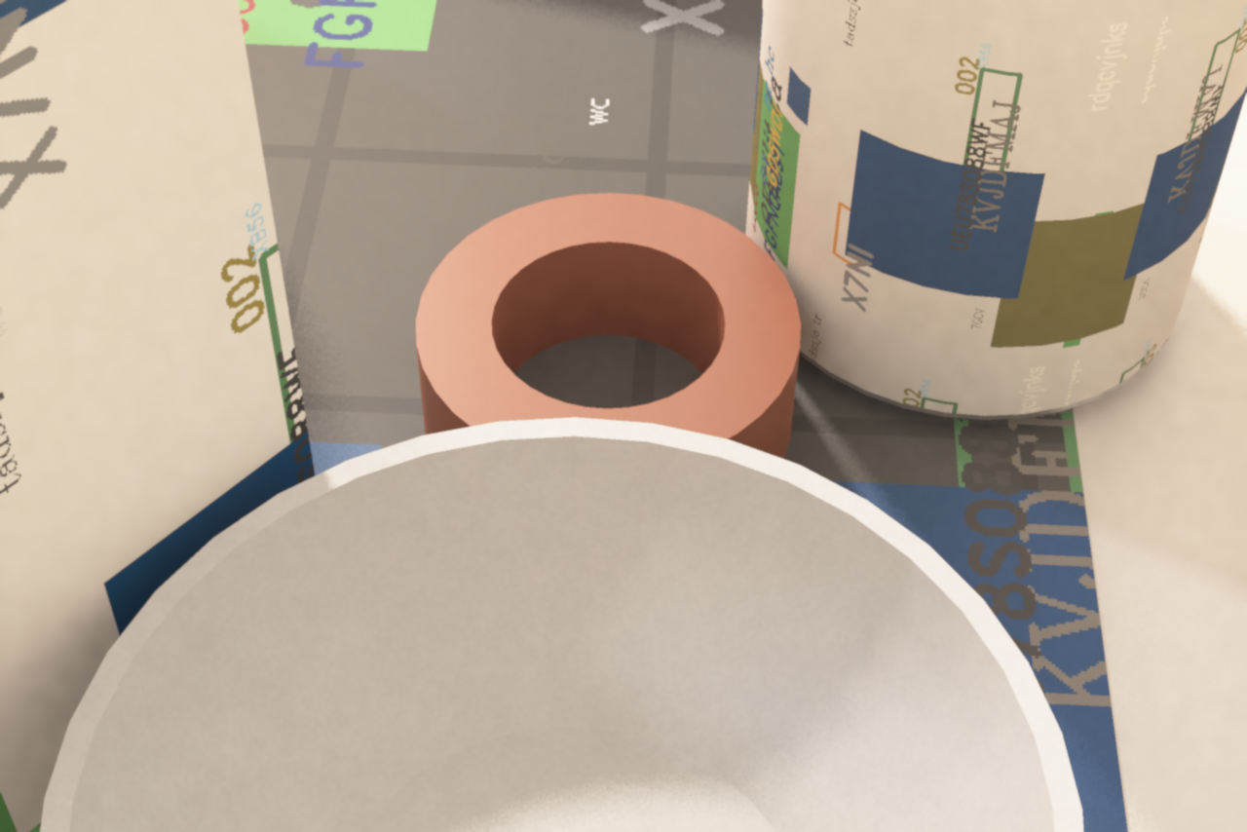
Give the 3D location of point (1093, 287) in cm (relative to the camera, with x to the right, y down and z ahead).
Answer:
(6.2, -1.7, 26.7)

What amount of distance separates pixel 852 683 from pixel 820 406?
0.062 metres

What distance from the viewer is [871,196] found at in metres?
0.261

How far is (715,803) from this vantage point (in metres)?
0.242

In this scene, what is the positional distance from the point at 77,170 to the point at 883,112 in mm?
104

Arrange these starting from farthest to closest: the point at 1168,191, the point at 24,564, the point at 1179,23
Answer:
the point at 1168,191, the point at 1179,23, the point at 24,564

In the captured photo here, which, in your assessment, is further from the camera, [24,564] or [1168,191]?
[1168,191]

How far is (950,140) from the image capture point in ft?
0.816

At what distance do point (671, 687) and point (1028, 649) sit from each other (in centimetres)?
4.9

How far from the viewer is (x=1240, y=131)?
334 millimetres

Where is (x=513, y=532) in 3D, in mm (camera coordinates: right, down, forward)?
(-14, 14, 248)

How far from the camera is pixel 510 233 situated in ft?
0.942

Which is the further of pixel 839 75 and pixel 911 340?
pixel 911 340

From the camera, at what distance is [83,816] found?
210mm

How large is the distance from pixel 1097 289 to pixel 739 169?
76mm

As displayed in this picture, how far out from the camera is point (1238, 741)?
0.254 m

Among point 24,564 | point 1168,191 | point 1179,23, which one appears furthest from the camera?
point 1168,191

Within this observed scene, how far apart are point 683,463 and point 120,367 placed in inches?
2.70

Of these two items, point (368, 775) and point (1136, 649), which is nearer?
point (368, 775)

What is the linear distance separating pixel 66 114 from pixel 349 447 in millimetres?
104

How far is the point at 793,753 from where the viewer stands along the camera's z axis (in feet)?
0.795

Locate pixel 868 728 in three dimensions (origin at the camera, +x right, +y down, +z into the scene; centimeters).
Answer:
(2.9, 3.7, 23.7)

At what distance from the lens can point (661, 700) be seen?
0.249m
